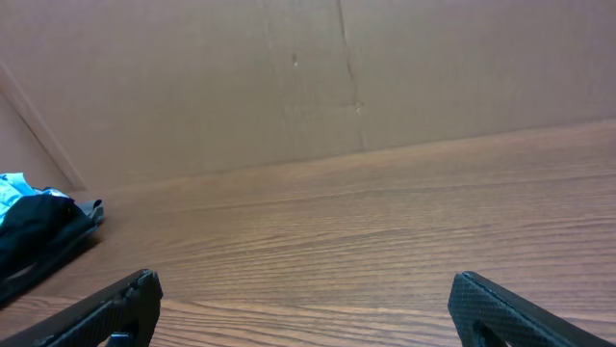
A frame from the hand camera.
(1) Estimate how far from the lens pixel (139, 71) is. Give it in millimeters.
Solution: Its depth is about 683 millimeters.
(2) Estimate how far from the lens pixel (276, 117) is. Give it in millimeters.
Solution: Its depth is about 651 millimeters.
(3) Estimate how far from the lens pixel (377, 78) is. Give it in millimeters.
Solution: Its depth is about 569 millimeters.
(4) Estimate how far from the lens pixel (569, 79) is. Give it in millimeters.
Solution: Its depth is about 496 millimeters.
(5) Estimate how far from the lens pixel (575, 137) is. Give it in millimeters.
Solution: Its depth is about 477 millimeters.
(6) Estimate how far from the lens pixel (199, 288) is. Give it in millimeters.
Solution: Its depth is about 394 millimeters.
